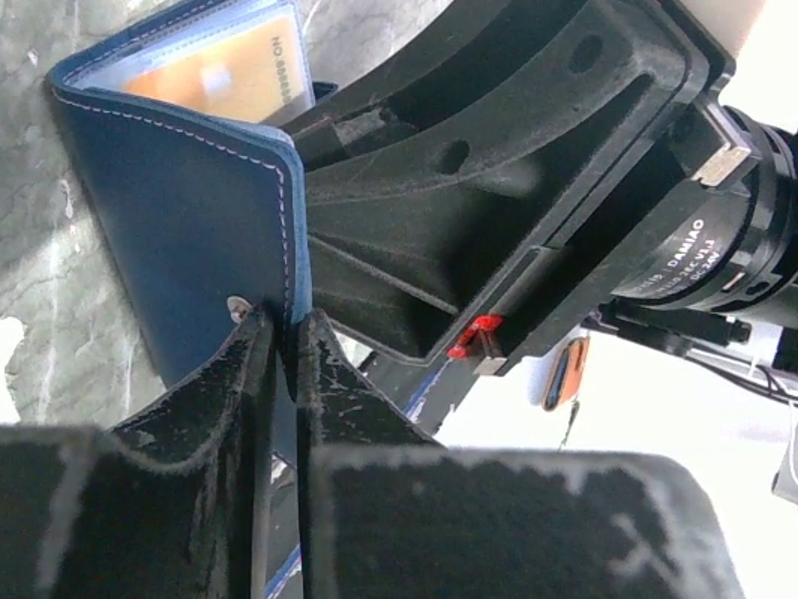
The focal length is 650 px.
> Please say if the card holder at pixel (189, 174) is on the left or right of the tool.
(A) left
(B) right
A
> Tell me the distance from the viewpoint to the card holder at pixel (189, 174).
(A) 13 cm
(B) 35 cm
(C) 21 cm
A
